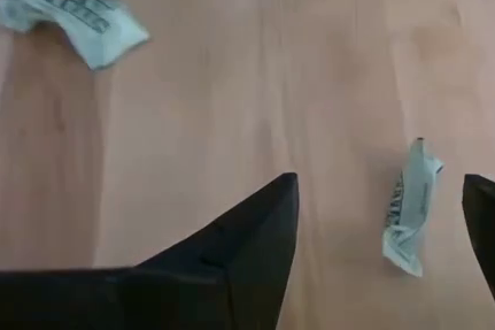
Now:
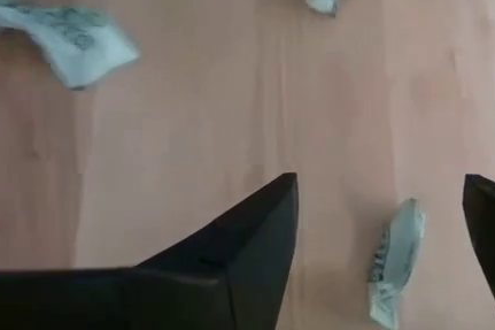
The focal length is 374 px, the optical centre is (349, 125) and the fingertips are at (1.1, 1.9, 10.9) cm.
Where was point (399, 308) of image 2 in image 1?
[423, 255]
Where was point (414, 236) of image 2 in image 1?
[426, 177]
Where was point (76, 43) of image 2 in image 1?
[95, 27]
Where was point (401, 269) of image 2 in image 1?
[417, 211]
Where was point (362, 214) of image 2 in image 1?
[373, 164]
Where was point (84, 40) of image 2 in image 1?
[101, 24]
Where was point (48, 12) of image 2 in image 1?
out of view
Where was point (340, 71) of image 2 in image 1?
[338, 33]
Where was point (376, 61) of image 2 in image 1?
[374, 20]
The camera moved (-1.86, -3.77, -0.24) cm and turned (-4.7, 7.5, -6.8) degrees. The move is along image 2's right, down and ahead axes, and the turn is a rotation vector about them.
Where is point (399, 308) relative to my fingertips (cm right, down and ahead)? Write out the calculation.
Match in image 1: (423, 255)
Lens distortion: small
With the camera's turn undone = (423, 255) rotated by (4.7, -7.5, 6.8) degrees = (359, 225)
Parallax in y = 225 - 308 = -83 px
Pixels from centre = 225 - 125 = 100 px
Depth = (focal length · move down - pixels from centre · move ahead) / parallax = (374 · (-3.77) - 100 · (-0.24)) / (-83) = (-1409.98 - (-24)) / (-83) = -1385.98 / (-83) = 16.7 cm
Right of the camera = (x - centre x) · depth / focal length = (399 - 349) · 16.7 / 374 = 2.2 cm
Down from the camera = (y - centre y) · depth / focal length = (308 - 125) · 16.7 / 374 = 8.2 cm
From the fingertips = (right, down, depth) - fingertips = (2.2, 8.2, 16.7) - (1.1, 1.9, 10.9) = (1.1, 6.3, 5.8) cm
Between the fingers? no
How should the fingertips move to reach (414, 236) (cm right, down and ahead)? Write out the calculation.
Match in image 1: (426, 177)
Lens distortion: small
With the camera's turn undone = (426, 177) rotated by (4.7, -7.5, 6.8) degrees = (371, 151)
Parallax in y = 151 - 236 = -85 px
Pixels from centre = 151 - 125 = 26 px
Depth = (focal length · move down - pixels from centre · move ahead) / parallax = (374 · (-3.77) - 26 · (-0.24)) / (-85) = (-1409.98 - (-6.24)) / (-85) = -1403.74 / (-85) = 16.5 cm
Right of the camera = (x - centre x) · depth / focal length = (414 - 349) · 16.5 / 374 = 2.9 cm
Down from the camera = (y - centre y) · depth / focal length = (236 - 125) · 16.5 / 374 = 4.9 cm
From the fingertips = (right, down, depth) - fingertips = (2.9, 4.9, 16.5) - (1.1, 1.9, 10.9) = (1.8, 3.0, 5.6) cm
Between the fingers? no
